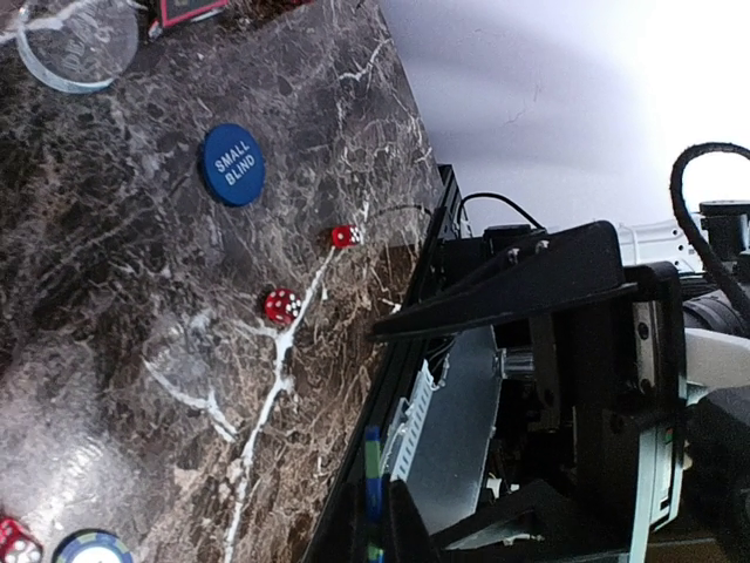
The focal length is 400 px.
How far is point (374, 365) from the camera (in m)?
0.351
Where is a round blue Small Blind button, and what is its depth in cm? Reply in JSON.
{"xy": [232, 157], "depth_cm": 21.1}
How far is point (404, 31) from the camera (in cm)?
49.9
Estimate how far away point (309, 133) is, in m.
0.289
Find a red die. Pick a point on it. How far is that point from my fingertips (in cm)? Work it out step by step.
Where the fingertips would meet: at (374, 496), depth ≈ 9.2 cm
Red die: at (283, 304), depth ≈ 22.9 cm
Forward = object depth − fingertip depth = 22.9 − 9.2 = 13.7 cm
Right of the fingertips ≈ -5.0 cm
Down from the fingertips ≈ -4.2 cm
Distance = √(forward² + right² + down²) = √(13.7² + (-5.0)² + (-4.2)²) = 15.2 cm
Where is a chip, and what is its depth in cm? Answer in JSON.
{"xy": [84, 545], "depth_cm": 11.2}
